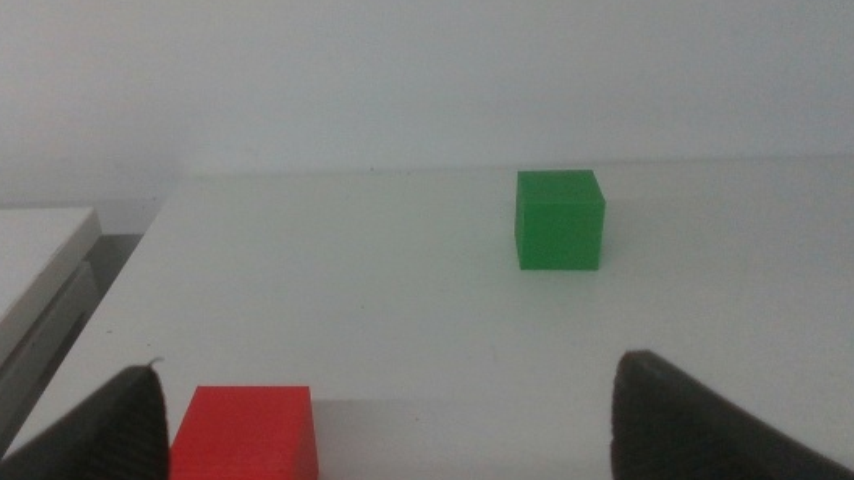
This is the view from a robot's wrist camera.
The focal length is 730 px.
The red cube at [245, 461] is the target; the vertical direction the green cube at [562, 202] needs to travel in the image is down.
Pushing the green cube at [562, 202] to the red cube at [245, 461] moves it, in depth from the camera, closer
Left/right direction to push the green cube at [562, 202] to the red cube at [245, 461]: left.
